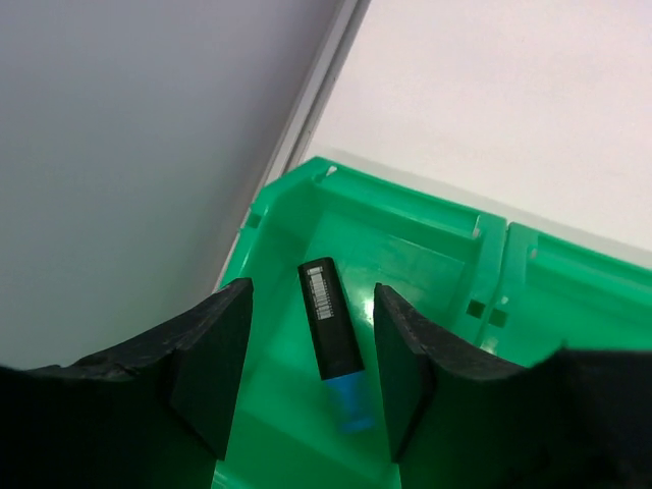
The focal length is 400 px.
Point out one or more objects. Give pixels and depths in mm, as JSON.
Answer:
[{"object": "green tray", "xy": [428, 246], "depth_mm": 245}, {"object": "blue-ended highlighter", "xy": [328, 330], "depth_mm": 240}]

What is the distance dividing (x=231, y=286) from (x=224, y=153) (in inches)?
6.72

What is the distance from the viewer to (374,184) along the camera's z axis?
23.3 centimetres

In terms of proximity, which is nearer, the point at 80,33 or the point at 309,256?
the point at 80,33

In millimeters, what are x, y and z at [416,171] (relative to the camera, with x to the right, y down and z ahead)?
(60, -51, 269)

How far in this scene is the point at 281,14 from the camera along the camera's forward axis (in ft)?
0.953

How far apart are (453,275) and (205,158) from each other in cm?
17.8

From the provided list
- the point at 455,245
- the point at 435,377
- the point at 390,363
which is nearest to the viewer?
the point at 435,377

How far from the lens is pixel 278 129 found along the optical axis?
312 mm

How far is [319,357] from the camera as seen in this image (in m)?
0.238

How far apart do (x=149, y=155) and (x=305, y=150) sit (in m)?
0.111

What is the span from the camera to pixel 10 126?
15.3cm

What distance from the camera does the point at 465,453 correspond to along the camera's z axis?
5.9cm

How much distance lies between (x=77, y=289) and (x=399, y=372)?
0.186 meters

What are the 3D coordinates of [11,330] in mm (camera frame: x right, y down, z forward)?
(-145, 38, 182)

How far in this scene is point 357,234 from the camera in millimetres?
261

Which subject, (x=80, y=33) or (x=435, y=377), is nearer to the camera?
(x=435, y=377)

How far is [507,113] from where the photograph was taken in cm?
26.2
